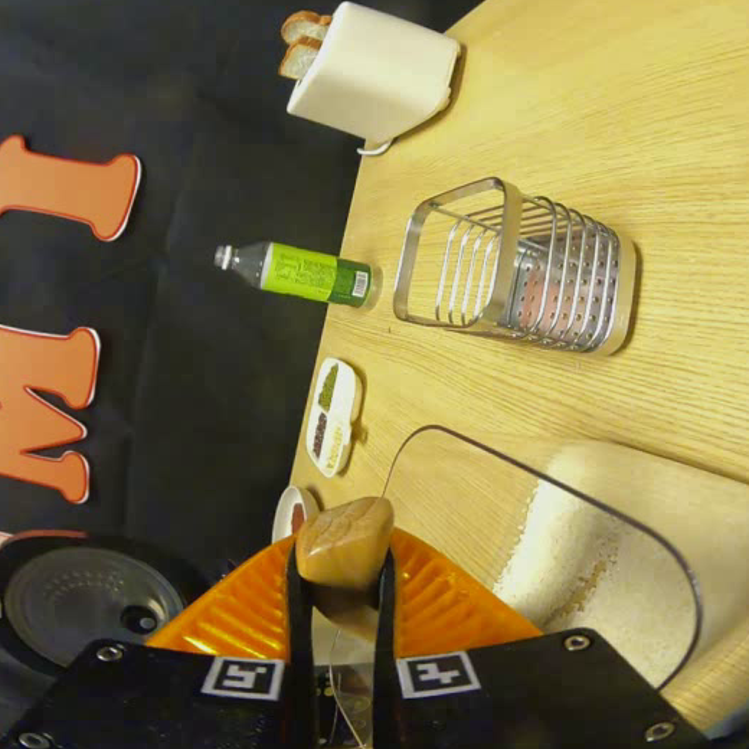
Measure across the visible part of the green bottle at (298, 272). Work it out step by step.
Real size ≈ 19.1 cm
Opposite edges: (214, 255), (371, 287)
Apparent size = √((371 - 214)² + (287 - 255)²) = 160 px
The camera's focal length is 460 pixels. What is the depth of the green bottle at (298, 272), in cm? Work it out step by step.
Depth = focal length × real size / apparent size = 460 × 19.1 / 160 = 54.9 cm
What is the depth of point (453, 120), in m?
0.46
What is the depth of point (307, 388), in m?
0.83
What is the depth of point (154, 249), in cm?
71.4
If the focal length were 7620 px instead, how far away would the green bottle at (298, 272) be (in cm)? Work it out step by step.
Depth = focal length × real size / apparent size = 7620 × 19.1 / 160 = 909.6 cm
